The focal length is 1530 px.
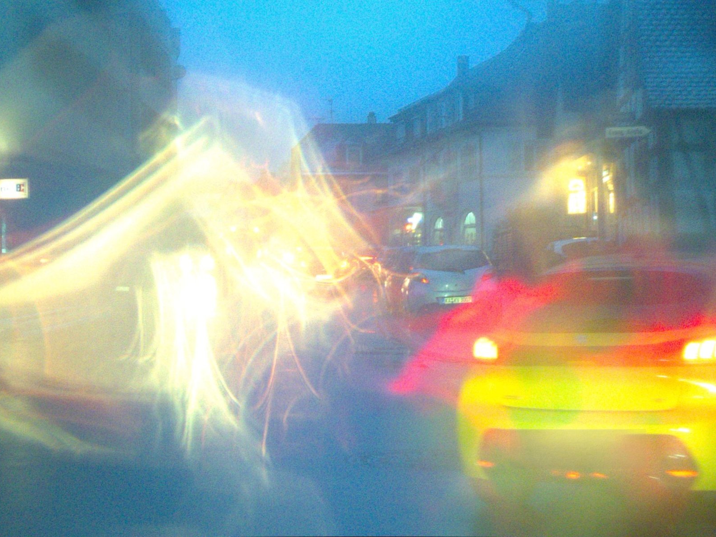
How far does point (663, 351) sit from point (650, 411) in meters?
0.30

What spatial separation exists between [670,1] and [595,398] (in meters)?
24.5

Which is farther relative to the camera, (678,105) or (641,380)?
(678,105)

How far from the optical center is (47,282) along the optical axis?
130ft

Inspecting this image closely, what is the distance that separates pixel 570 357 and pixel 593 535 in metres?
0.88

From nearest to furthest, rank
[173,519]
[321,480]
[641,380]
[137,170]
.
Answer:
1. [641,380]
2. [173,519]
3. [321,480]
4. [137,170]

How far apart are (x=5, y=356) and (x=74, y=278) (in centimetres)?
1750

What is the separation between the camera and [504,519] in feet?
25.1

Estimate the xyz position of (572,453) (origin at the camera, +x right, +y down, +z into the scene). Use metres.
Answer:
(1.06, 0.91, 7.62)

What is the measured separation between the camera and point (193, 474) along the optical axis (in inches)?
397

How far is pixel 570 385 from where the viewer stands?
7.62m

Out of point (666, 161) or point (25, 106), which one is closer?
point (666, 161)

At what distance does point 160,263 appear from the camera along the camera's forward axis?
4567 cm

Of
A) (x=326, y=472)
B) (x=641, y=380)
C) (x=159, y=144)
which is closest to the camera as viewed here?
(x=641, y=380)

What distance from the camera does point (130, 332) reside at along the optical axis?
1788 inches

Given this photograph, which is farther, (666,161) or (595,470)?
(666,161)

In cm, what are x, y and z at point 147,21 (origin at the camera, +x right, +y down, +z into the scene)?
(-748, -873, 5454)

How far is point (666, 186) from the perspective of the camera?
2999cm

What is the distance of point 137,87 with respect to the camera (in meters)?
51.4

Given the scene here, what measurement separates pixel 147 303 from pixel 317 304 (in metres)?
6.16

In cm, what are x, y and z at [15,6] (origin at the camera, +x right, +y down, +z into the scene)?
(-802, -611, 3594)

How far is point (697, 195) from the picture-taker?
28684 mm

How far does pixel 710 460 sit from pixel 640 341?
0.67m
